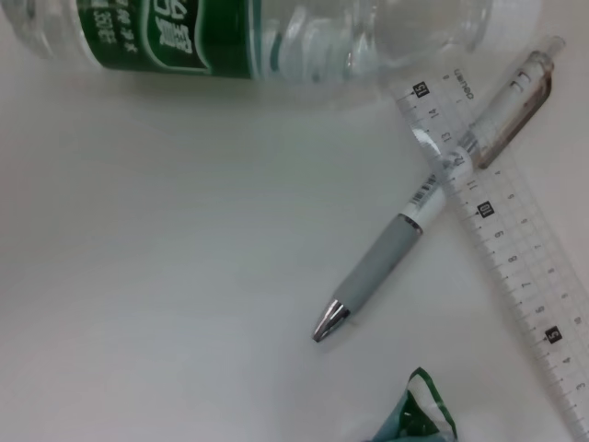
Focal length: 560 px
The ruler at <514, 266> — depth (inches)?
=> 8.0 in
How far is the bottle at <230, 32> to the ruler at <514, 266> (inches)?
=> 5.1 in
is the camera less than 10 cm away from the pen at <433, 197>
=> no
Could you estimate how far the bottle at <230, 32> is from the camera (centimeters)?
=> 18.2 cm
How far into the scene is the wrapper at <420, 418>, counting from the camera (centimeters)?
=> 19.0 cm
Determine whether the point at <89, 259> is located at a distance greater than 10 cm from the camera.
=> yes
